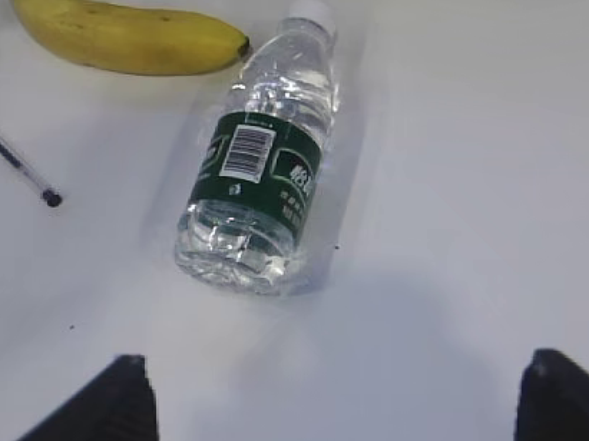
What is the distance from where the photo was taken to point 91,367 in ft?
1.276

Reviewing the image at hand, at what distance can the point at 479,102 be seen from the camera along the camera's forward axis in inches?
16.34

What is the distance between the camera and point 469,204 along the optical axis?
38.6 cm

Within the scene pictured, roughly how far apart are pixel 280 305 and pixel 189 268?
0.053 m

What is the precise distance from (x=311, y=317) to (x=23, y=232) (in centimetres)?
18.9

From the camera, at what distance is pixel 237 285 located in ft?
1.229

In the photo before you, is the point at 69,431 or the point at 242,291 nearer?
the point at 69,431

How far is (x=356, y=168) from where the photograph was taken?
41.2cm

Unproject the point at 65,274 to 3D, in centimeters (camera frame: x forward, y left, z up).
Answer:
(41.9, 13.3, -3.1)

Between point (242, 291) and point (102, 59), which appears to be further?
point (102, 59)

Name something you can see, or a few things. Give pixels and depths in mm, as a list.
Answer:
- bottle (261, 159): 358 mm

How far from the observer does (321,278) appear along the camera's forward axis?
1.261ft

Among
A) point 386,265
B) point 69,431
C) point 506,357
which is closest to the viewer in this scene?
point 69,431

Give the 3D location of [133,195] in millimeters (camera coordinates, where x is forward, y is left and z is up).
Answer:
(434, 97, 15)

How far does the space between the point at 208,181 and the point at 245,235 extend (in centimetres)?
3.6

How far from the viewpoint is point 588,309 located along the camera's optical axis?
0.346 metres

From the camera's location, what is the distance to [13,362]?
400 mm

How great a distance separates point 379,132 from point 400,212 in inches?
2.23
